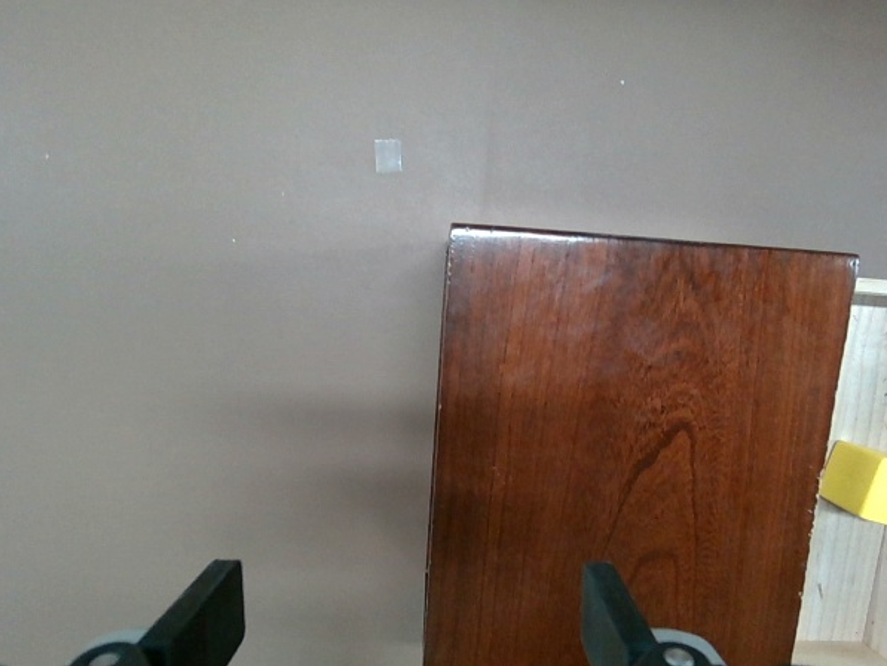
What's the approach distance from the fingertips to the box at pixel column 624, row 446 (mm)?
205
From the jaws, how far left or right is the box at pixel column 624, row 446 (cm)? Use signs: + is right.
12.2
